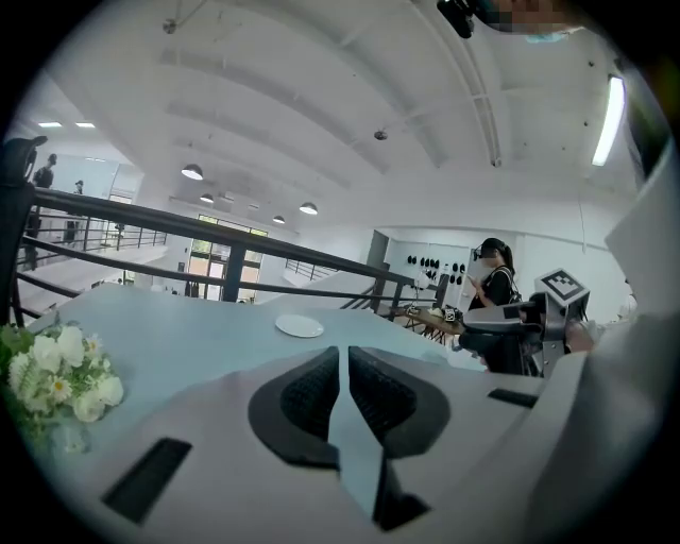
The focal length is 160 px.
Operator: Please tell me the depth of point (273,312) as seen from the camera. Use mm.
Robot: Approximately 543 mm.
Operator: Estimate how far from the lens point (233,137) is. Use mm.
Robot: Maybe 2826 mm.
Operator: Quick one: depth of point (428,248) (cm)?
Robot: Maybe 452.9 cm.
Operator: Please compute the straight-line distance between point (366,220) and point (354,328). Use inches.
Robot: Approximately 156.0 in.
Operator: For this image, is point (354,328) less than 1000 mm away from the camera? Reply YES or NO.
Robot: YES
